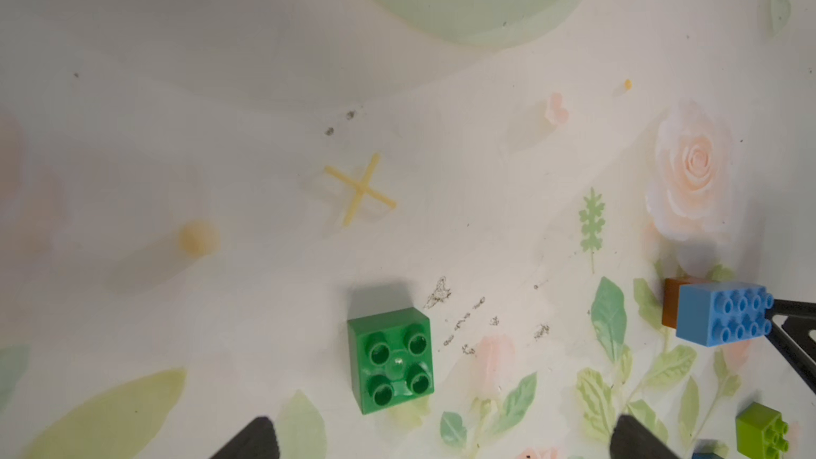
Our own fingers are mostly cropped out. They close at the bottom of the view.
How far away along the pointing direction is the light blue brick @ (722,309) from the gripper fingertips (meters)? It's 0.107 m.
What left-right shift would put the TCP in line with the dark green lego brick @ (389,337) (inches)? 0.9 in to the left or so.
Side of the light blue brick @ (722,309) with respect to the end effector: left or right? For the light blue brick @ (722,309), it's right.
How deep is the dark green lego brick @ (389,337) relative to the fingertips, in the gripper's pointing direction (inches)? Approximately 2.0 in.
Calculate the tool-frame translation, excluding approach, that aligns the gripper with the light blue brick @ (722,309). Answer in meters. Move the gripper 0.162 m to the right and 0.043 m down.
